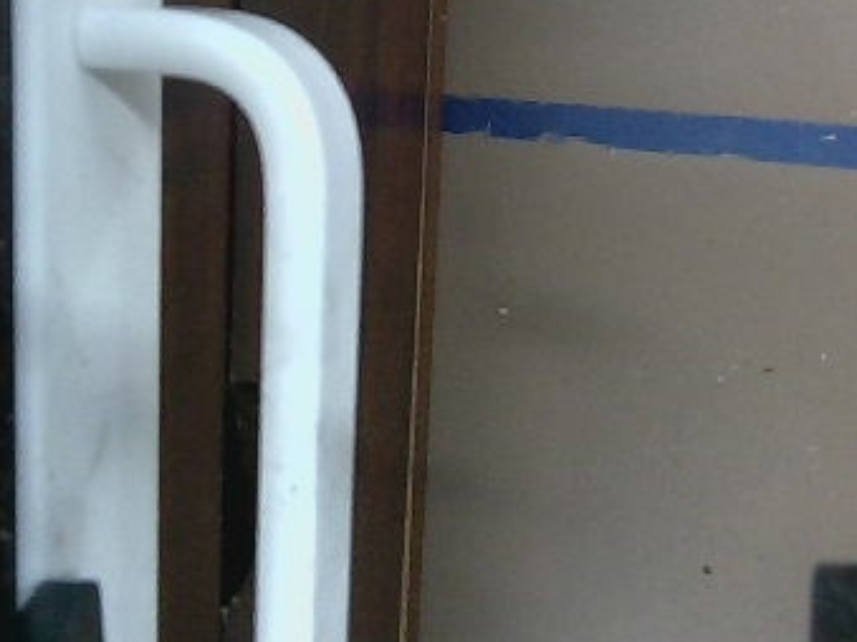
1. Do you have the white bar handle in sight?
yes
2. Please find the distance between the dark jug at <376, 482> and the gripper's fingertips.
no dark jug in this image
